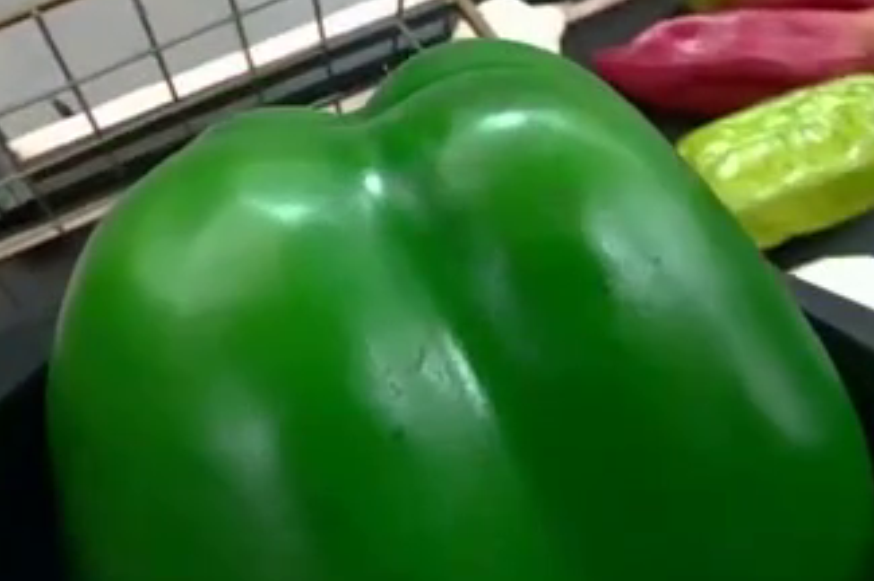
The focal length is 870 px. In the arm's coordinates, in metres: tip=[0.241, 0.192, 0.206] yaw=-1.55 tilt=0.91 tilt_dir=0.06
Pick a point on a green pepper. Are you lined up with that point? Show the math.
Green pepper: pixel (461, 356)
Spot straight below the gripper: (452, 316)
Error right in the picture ~ -0.001 m
Error up in the picture ~ -0.020 m
Picture right, in the arm's axes = (cos(yaw), sin(yaw)) = (cos(-1.55), sin(-1.55)) = (0.021, -1.000)
Picture up, in the arm's axes = (-sin(yaw), cos(yaw)) = (1.000, 0.021)
Move = error right * picture right + error up * picture up = -0.001 * (0.021, -1.000) + (-0.020) * (1.000, 0.021) = (-0.020, 0.001) m
Goal = tip + move = (0.241, 0.192) + (-0.020, 0.001) = (0.221, 0.193) m
Length of the move = sqrt((-0.020)**2 + 0.001**2) = 0.02002 m
Lined up (within 0.02 m)? 0.02002 >= 0.02, so no
